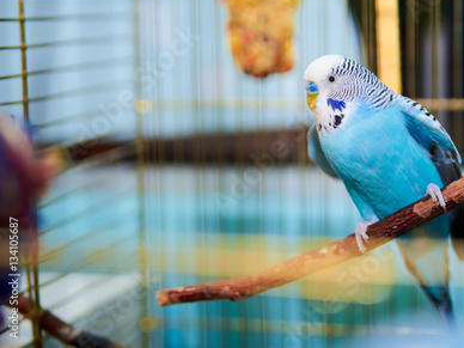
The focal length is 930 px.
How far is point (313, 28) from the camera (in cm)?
61.9
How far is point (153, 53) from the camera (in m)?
0.700
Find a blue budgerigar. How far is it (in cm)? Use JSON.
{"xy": [388, 163], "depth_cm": 52.0}
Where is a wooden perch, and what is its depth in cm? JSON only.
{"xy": [389, 223], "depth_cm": 52.4}
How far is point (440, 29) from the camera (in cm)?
65.1
